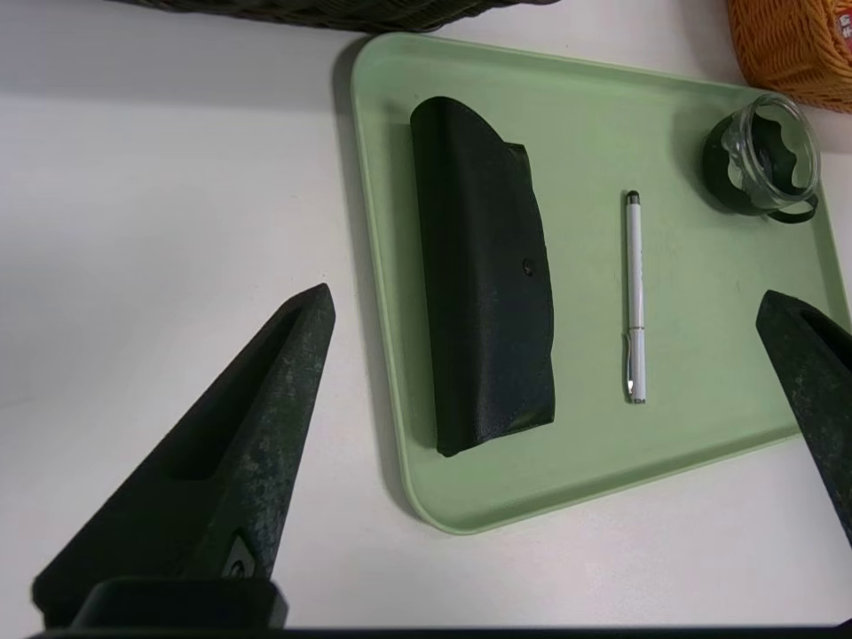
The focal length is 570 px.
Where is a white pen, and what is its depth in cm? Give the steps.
Location: (636, 334)
Edge pixels: (635, 191), (635, 403)
Apparent span = 403 - 191 = 212 px
Actual span ≈ 13.8 cm
Depth = focal length × actual span / apparent span = 570 × 13.8 / 212 = 37.1 cm
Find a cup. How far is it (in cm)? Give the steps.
Location: (759, 152)
Edge pixels: (761, 96), (761, 215)
Apparent span = 215 - 96 = 119 px
Actual span ≈ 8.0 cm
Depth = focal length × actual span / apparent span = 570 × 8.0 / 119 = 38.3 cm
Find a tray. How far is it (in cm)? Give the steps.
Location: (609, 122)
Edge pixels: (579, 61), (636, 483)
Apparent span = √((636 - 579)² + (483 - 61)²) = 426 px
Actual span ≈ 27.1 cm
Depth = focal length × actual span / apparent span = 570 × 27.1 / 426 = 36.3 cm
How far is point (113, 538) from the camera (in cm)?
6.4
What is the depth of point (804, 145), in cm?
40.4
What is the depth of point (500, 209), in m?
0.290
